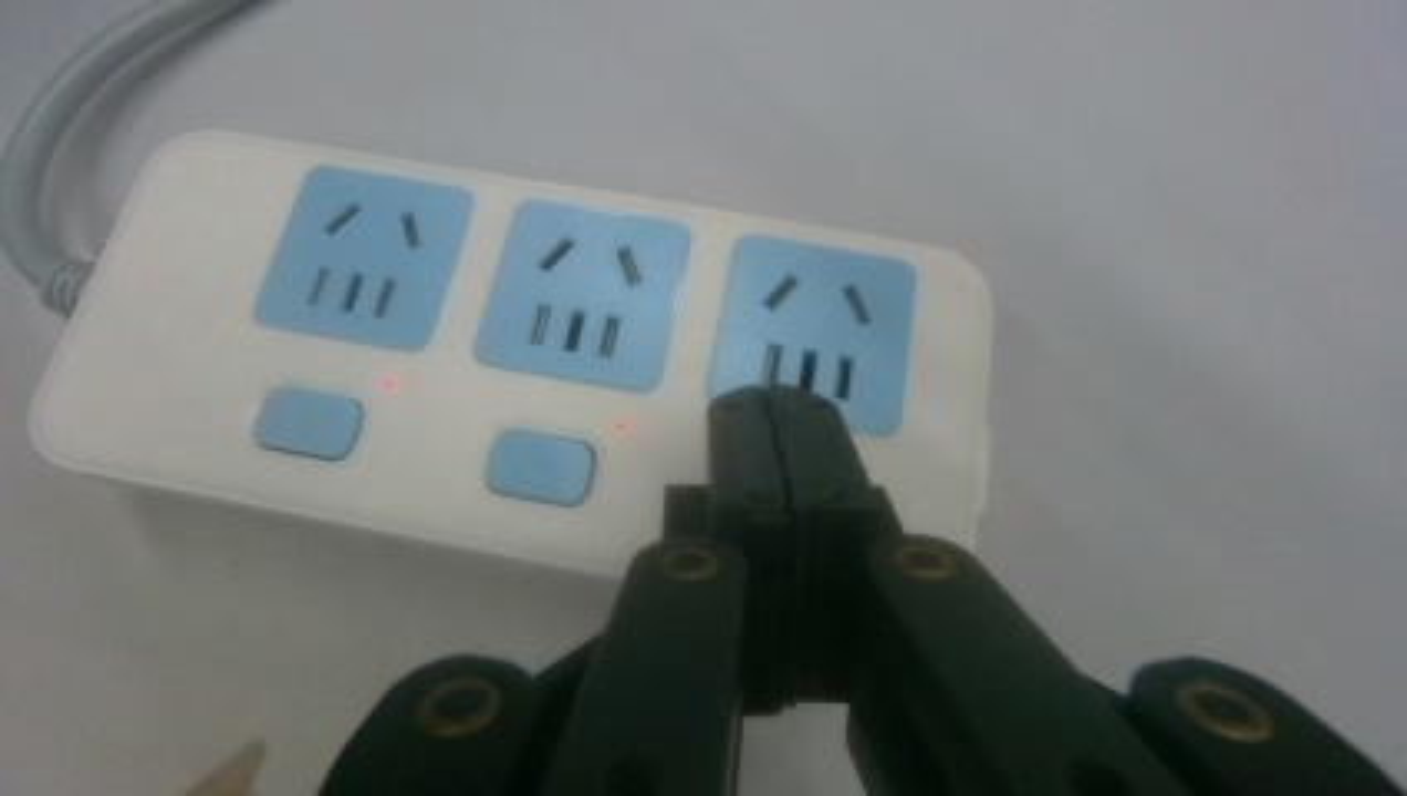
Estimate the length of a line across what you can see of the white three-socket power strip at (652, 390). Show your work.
Real span ≈ 16.6 cm
Endpoints: (84, 295), (988, 447)
Apparent span = sqrt((988 - 84)^2 + (447 - 295)^2) = 917 px
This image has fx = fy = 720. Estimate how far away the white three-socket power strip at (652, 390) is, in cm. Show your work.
Depth = focal length * real span / apparent span = 720 * 16.6 / 917 = 13.0 cm
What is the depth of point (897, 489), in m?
0.122
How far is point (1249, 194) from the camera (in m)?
0.173
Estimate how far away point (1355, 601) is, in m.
0.146
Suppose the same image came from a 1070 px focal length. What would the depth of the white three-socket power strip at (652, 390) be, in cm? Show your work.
Depth = focal length * real span / apparent span = 1070 * 16.6 / 917 = 19.4 cm
